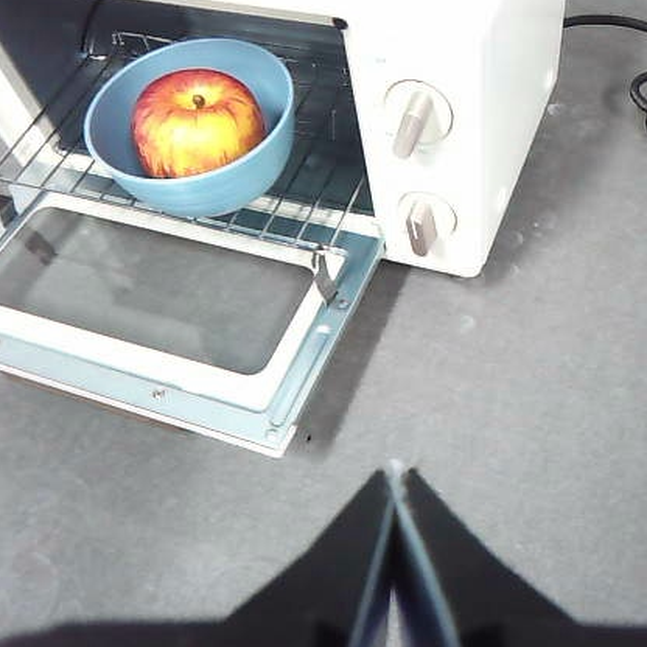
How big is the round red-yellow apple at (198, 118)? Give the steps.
True size: about 6.8 cm
Opposite edges: (135, 138), (255, 101)
Size in pixels = sqrt((255 - 135)^2 + (138 - 101)^2) = 126 px
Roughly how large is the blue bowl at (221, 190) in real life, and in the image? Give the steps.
True size: about 11.4 cm
Opposite edges: (84, 128), (293, 128)
Size in pixels = 293 - 84 = 209 px
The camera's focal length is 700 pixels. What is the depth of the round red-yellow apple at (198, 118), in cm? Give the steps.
Distance from the camera = focal length * true size / size in pixels = 700 * 6.8 / 126 = 37.8 cm
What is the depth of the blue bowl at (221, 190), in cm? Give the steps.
Distance from the camera = focal length * true size / size in pixels = 700 * 11.4 / 209 = 38.2 cm
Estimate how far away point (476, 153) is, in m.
0.365
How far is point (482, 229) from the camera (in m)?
0.419
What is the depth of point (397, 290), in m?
0.487
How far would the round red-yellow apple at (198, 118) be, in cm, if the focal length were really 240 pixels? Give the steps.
Distance from the camera = focal length * true size / size in pixels = 240 * 6.8 / 126 = 13.0 cm
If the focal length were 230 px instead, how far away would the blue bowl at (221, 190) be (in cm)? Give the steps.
Distance from the camera = focal length * true size / size in pixels = 230 * 11.4 / 209 = 12.5 cm
